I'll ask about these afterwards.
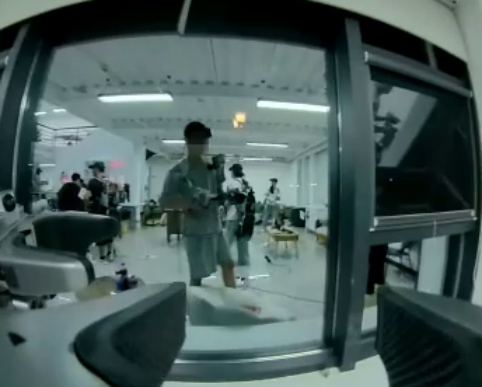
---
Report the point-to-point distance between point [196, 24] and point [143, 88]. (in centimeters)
About 252.1 cm.
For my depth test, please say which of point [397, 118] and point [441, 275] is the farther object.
Point [441, 275].
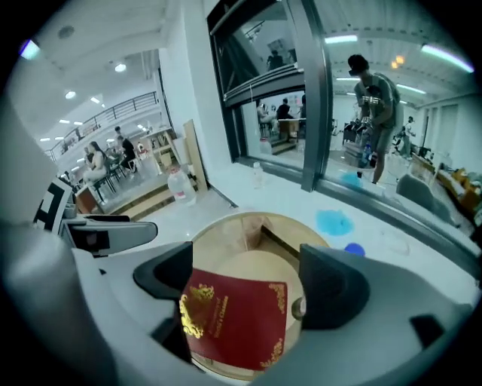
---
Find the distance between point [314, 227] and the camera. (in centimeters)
About 45.7 cm.
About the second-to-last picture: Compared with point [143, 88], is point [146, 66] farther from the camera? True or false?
False.
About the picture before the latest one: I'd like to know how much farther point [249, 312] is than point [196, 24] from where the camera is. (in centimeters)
About 29.7 cm.
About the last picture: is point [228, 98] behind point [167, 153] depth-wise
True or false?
False.
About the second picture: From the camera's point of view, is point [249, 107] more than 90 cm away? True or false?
True.
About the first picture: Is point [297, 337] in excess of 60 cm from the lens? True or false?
True.
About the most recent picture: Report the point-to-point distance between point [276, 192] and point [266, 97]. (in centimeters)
About 68.5 cm.
